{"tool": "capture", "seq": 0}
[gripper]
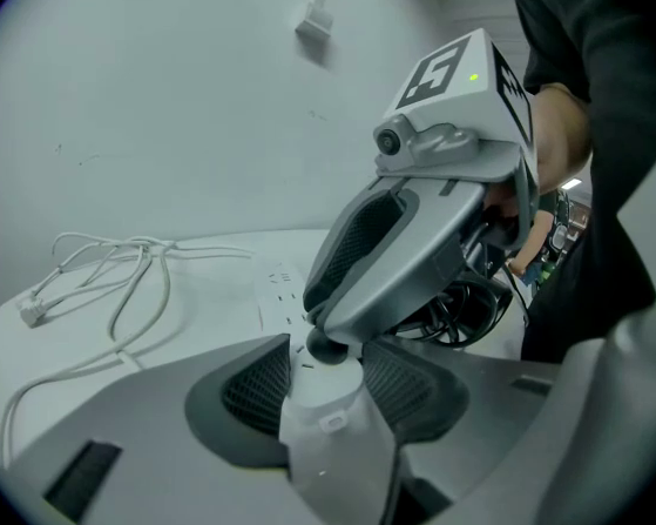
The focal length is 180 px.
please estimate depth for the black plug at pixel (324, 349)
103mm
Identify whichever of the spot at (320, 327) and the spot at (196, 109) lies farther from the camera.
The spot at (196, 109)
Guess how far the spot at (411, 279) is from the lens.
91mm
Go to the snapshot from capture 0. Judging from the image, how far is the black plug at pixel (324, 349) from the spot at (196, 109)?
451mm
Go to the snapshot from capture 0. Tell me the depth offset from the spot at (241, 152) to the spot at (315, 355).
-218mm
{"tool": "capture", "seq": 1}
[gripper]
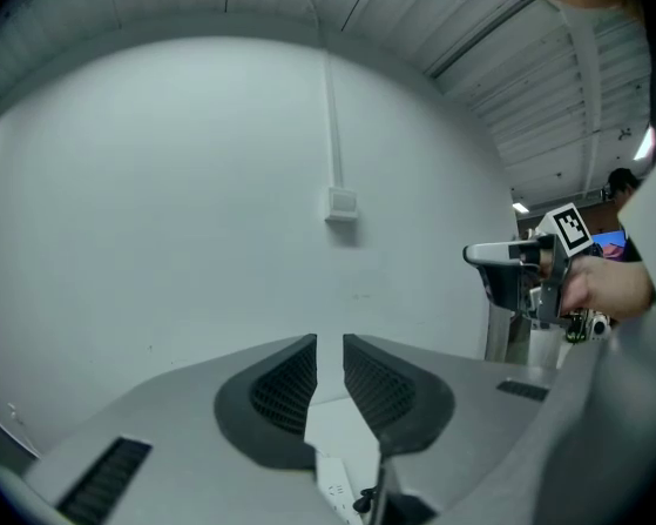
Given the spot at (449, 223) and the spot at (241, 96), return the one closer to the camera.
The spot at (241, 96)
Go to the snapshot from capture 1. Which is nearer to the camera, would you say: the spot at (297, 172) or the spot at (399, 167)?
The spot at (297, 172)
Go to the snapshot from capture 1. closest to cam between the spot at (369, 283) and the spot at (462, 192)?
The spot at (369, 283)
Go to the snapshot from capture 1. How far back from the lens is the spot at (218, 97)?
370mm
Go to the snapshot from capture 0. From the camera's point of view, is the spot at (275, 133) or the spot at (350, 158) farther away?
The spot at (350, 158)
